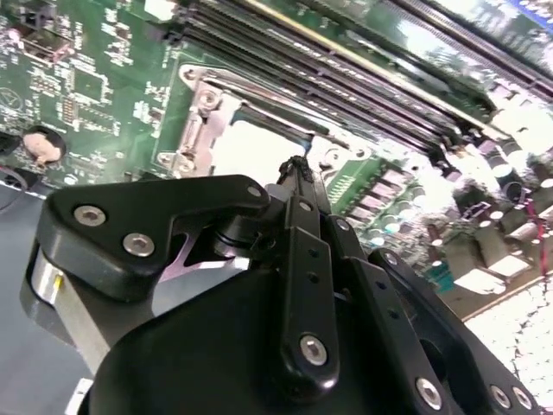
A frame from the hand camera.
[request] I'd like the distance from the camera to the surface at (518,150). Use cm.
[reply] about 16.5 centimeters
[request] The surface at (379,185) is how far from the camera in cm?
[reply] about 18.9 centimeters
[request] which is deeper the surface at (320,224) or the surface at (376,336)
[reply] the surface at (320,224)
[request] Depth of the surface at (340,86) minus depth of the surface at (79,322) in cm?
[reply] about 8.7 centimeters
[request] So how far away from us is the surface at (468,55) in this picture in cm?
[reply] about 13.6 centimeters
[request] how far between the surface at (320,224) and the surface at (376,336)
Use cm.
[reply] about 5.4 centimeters
